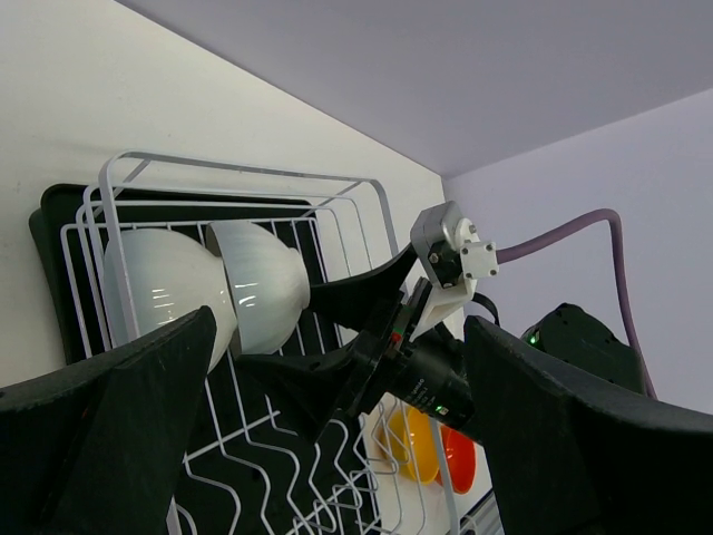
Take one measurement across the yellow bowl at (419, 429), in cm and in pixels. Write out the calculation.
Physical size ≈ 10.3 cm
Opposite edges: (398, 407), (417, 479)
Size in pixels = √((417 − 398)² + (479 − 407)²) = 74 px
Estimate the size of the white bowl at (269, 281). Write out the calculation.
Physical size ≈ 10.2 cm
Opposite edges: (244, 220), (283, 341)
Size in pixels = √((283 − 244)² + (341 − 220)²) = 127 px
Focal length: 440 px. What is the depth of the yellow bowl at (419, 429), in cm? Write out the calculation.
Depth = focal length × physical size ÷ size in pixels = 440 × 10.3 ÷ 74 = 61.2 cm
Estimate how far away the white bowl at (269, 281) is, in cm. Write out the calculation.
Depth = focal length × physical size ÷ size in pixels = 440 × 10.2 ÷ 127 = 35.3 cm
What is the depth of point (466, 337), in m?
0.145
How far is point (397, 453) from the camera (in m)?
0.605
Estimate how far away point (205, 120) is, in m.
0.494
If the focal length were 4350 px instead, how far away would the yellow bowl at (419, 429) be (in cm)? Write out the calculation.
Depth = focal length × physical size ÷ size in pixels = 4350 × 10.3 ÷ 74 = 605.5 cm
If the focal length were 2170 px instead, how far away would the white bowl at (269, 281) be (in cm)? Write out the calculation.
Depth = focal length × physical size ÷ size in pixels = 2170 × 10.2 ÷ 127 = 174.3 cm
